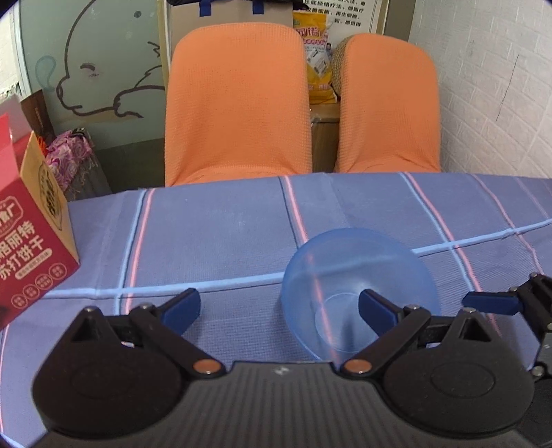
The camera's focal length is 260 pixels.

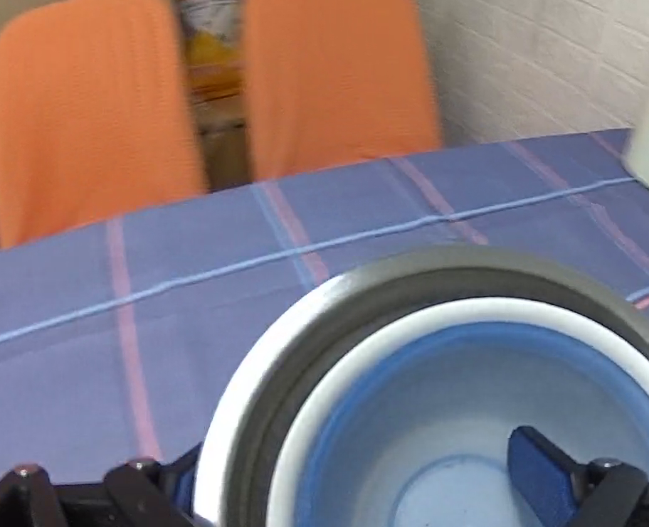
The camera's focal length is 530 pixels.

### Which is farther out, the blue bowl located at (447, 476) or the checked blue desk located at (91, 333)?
The checked blue desk.

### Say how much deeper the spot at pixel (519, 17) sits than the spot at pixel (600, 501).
809 millimeters.

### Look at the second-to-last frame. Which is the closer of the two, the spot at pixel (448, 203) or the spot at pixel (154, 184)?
The spot at pixel (448, 203).

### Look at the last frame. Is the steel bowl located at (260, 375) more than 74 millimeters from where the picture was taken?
Yes.

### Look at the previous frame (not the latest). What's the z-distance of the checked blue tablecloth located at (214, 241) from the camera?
208 millimeters.

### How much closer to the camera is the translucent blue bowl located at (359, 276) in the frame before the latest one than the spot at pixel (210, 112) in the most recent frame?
954 millimeters.

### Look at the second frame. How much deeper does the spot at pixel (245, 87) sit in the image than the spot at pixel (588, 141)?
251 millimeters.

